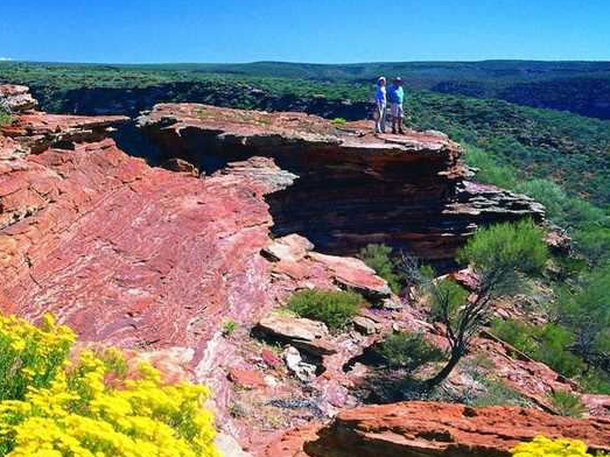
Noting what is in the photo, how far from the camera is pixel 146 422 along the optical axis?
3704 millimetres

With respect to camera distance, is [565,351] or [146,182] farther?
[565,351]

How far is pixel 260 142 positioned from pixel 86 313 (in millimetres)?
12661

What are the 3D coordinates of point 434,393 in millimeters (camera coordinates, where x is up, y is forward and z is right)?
(-3495, 12748, 2753)

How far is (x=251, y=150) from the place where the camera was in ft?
70.2

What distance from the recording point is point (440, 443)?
256 inches

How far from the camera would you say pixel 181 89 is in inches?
2598

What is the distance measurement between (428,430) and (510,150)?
55441mm

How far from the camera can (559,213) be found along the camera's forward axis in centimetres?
3285

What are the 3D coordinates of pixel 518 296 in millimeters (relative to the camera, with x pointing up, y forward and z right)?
(-2322, 20321, 7288)

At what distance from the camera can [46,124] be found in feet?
59.2

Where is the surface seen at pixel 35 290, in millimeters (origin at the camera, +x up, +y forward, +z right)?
(-971, 9614, -4206)

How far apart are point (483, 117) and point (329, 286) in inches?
2377

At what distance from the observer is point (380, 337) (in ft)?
47.2

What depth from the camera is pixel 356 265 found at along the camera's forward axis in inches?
728

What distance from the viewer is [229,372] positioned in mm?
10702

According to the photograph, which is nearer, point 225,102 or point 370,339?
point 370,339

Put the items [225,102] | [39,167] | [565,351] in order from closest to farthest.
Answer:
[39,167] → [565,351] → [225,102]

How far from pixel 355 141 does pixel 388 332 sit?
9.53 meters

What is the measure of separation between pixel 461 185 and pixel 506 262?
352 inches

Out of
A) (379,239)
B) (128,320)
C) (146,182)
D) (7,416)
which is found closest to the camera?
(7,416)

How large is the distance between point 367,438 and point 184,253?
276 inches
